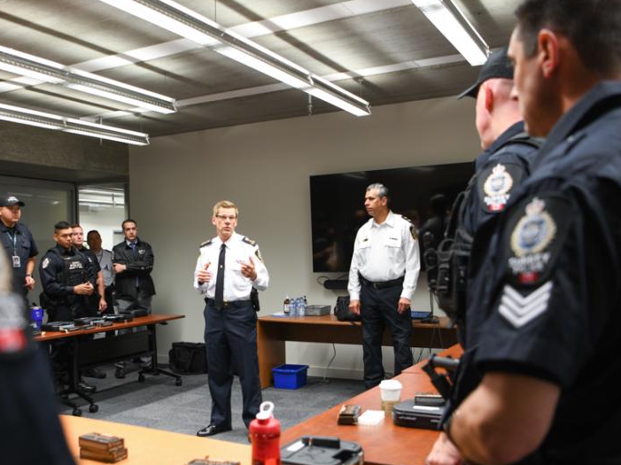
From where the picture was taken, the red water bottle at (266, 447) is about 250 cm away.
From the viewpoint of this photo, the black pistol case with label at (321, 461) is 258 cm away.
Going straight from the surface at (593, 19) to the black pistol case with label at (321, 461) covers 145 cm.
